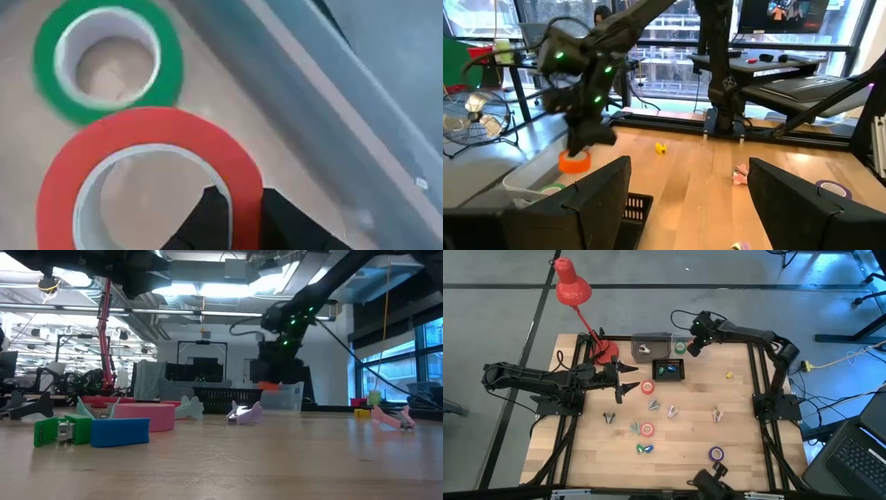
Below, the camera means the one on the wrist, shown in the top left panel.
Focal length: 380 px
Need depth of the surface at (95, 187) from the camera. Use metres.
It's roughly 0.108 metres from the lens.

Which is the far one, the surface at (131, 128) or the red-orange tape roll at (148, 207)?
The more distant is the red-orange tape roll at (148, 207).

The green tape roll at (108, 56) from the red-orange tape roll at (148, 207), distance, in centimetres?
I'd say 7.4 centimetres.

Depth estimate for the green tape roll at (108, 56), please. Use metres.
Somewhere near 0.181 metres.

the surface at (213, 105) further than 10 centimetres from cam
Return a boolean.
True

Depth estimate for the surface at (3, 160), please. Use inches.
Estimated at 6.6 inches.

